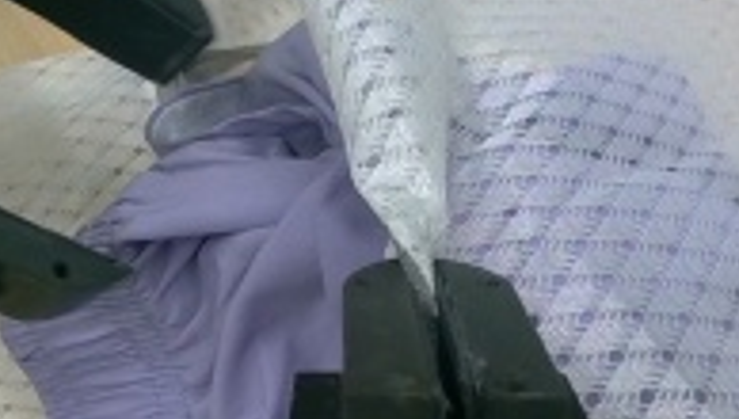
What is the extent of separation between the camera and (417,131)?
0.127 m

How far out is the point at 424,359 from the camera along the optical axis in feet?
0.270

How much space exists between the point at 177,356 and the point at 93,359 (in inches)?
0.88

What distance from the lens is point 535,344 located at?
0.277 ft

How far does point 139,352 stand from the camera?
207 mm

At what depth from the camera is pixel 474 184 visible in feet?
0.548

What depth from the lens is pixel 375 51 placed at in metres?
0.134

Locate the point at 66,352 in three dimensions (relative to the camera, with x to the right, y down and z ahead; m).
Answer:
(-0.078, 0.037, 0.209)

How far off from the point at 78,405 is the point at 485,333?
0.501 feet

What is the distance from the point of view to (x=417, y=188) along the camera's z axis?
4.66 inches

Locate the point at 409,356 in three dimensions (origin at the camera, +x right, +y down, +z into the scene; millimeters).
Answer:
(4, 15, 82)

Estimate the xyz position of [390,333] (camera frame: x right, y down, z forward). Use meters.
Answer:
(0.002, 0.013, 0.088)

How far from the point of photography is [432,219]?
119 millimetres

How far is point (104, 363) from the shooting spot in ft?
0.683
